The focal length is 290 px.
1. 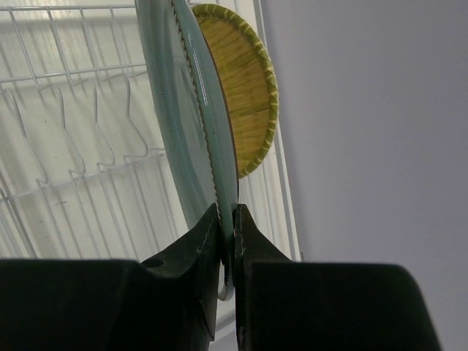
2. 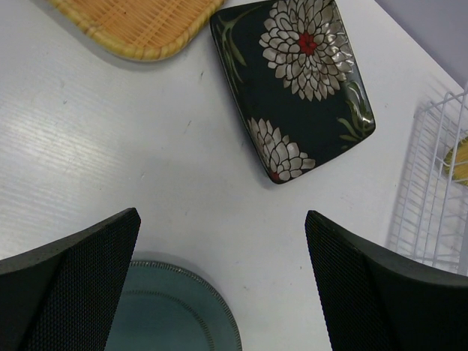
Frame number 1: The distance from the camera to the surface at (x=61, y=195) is 32.6 cm.
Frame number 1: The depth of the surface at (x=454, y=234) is 28.4 cm.
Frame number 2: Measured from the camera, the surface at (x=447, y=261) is 48.5 cm away.
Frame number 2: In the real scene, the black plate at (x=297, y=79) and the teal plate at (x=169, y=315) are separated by 29.5 cm, point to point.
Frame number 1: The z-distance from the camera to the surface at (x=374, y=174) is 34.3 cm.
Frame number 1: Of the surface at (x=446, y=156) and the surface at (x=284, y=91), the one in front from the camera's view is the surface at (x=446, y=156).
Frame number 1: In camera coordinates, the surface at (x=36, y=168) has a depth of 31.0 cm.
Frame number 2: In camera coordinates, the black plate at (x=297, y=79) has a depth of 35.7 cm.
